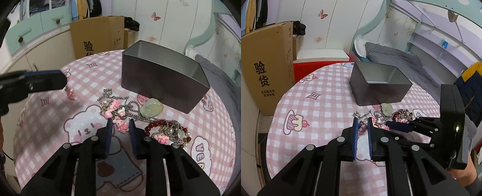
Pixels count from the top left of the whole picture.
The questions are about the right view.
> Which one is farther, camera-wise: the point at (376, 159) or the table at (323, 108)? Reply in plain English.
The table at (323, 108) is more distant.
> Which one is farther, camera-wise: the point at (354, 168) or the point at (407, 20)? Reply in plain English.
The point at (407, 20) is more distant.
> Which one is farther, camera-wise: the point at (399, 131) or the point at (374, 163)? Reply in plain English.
The point at (399, 131) is more distant.
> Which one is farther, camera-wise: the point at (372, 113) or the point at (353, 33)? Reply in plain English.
The point at (353, 33) is more distant.
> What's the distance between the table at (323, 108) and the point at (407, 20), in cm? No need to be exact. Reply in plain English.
Just about 195 cm.
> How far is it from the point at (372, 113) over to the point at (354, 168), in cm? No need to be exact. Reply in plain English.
The distance is about 13 cm.
